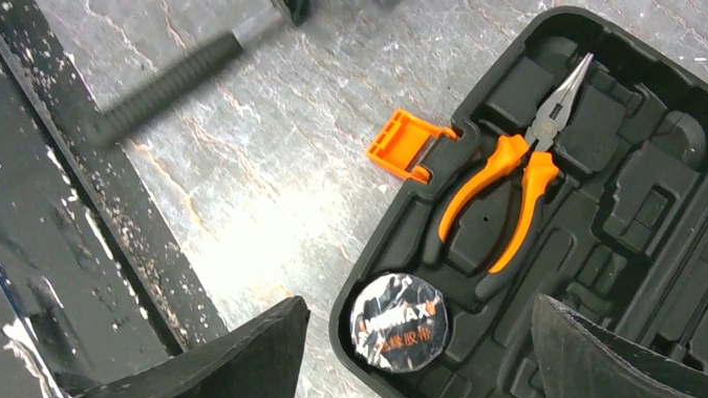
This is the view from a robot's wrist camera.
If a hand at the photo's centre retreats from the orange-handled pliers at [556, 109], does it go left or right?
(A) right
(B) left

(B) left

To tow the hammer at [204, 62] farther from the orange latch at [410, 133], which way should the robot drag it, right or left?
(A) left
(B) right

(A) left

Drag the orange-handled pliers at [556, 109] horizontally toward the nearest side edge of the frame. Which of its sides is at the front, right or left?
(A) right
(B) left

(A) right

A crop window is centered on the orange latch at [410, 133]. To re-center it on the hammer at [204, 62], which way should it slide, right or left?
(A) left
(B) right

(A) left

In the picture, is moving to the black case at [655, 202] from the centre a move away from or towards the left edge?
(A) away from
(B) towards

(A) away from

